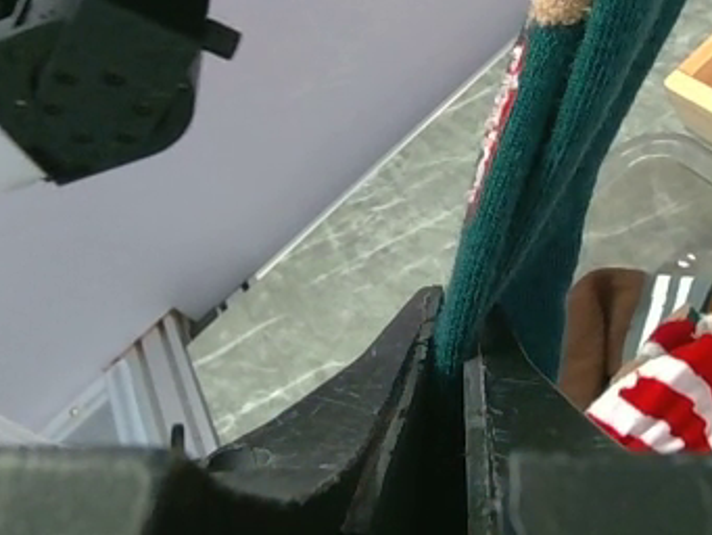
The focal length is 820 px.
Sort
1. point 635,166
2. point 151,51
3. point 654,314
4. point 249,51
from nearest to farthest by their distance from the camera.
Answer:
point 151,51
point 654,314
point 635,166
point 249,51

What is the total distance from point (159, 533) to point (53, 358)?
87.1 cm

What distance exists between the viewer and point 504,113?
0.332ft

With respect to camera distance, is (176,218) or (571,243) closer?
(571,243)

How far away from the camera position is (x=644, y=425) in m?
0.40

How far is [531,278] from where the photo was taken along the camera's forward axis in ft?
0.42

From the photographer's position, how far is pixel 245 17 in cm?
72.9

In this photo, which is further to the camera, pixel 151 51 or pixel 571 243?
pixel 151 51

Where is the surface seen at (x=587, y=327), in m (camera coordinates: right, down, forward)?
(0.152, 0.040, 0.529)

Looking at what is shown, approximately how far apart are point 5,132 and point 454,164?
50.7 centimetres

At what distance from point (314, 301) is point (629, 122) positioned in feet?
1.05

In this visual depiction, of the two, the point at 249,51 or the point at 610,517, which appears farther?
the point at 249,51

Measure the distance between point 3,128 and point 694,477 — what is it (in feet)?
0.92

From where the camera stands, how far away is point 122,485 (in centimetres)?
3.6

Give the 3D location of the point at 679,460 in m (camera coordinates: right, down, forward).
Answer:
(0.013, 0.008, 0.032)

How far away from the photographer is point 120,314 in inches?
33.64

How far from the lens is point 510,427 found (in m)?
0.08

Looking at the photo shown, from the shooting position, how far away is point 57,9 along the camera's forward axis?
9.79 inches

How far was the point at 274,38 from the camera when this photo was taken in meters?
0.75

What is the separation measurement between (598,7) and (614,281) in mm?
471

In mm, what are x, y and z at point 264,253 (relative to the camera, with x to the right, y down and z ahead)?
(-92, -15, 872)

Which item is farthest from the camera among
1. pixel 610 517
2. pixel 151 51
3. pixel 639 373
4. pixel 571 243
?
pixel 639 373

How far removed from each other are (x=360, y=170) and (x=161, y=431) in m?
0.31
